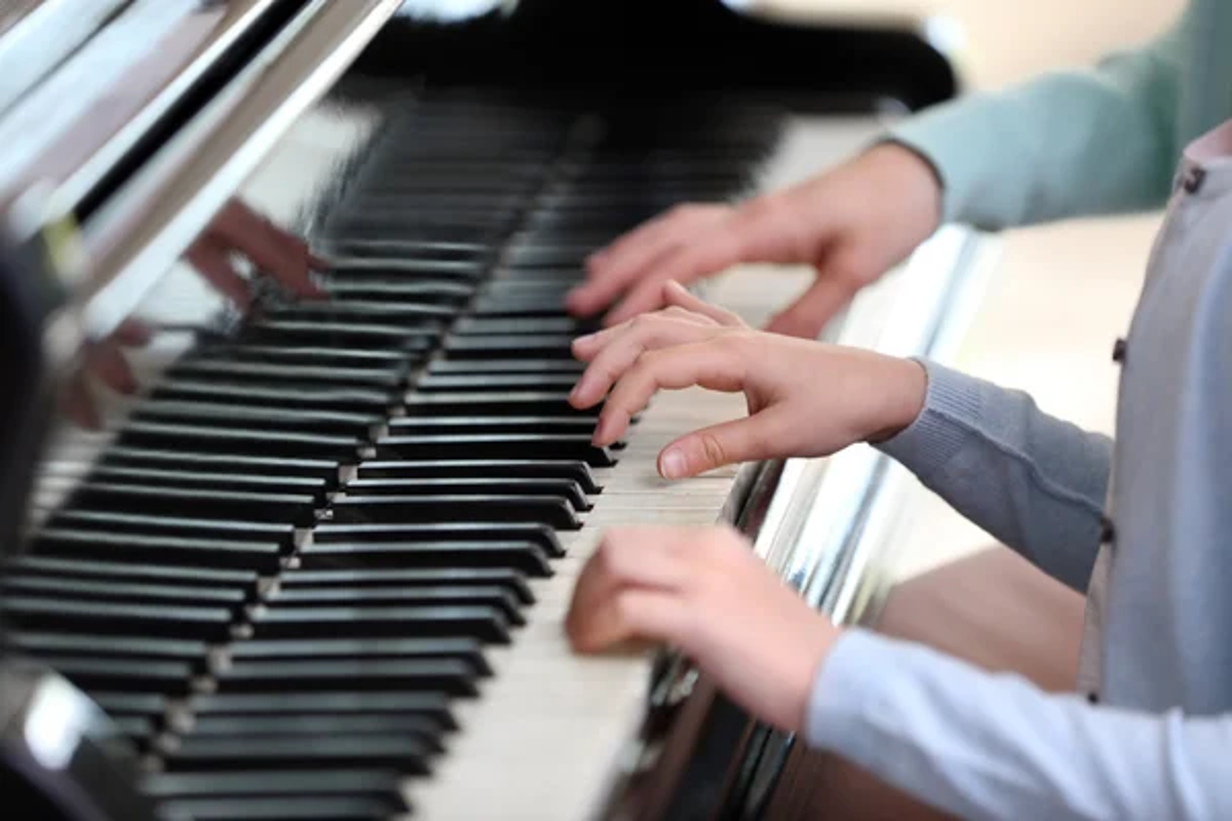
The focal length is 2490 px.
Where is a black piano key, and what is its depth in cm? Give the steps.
Location: (350, 676)
Endpoints: (216, 676), (475, 674)
Size in pixels = √((475 − 216)² + (676 − 674)²) = 259 px
True size ≈ 8.5 cm
Distance from the camera = focal length × true size / size in pixels = 2490 × 8.5 / 259 = 81.7 cm
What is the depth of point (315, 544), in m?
0.892
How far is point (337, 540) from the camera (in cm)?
89.5
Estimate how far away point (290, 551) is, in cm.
88.7
